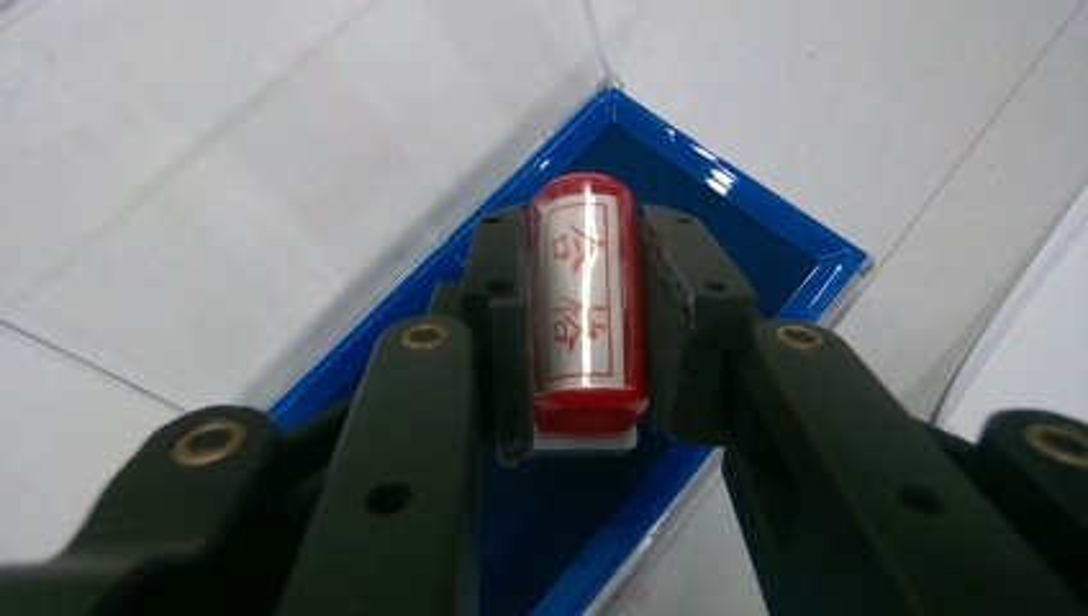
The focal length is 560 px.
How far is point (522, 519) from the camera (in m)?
0.122
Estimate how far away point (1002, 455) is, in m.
0.063
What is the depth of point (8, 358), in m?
0.160
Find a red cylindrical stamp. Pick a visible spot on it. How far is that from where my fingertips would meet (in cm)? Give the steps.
Where the fingertips would meet: pixel (568, 284), depth ≈ 10.8 cm
Red cylindrical stamp: pixel (583, 222), depth ≈ 10.4 cm
Forward = object depth − fingertip depth = 10.4 − 10.8 = -0.4 cm
Right of the fingertips ≈ 0.3 cm
Down from the fingertips ≈ -1.1 cm
Straight-line distance = √(forward² + right² + down²) = √((-0.4)² + 0.3² + (-1.1)²) = 1.2 cm
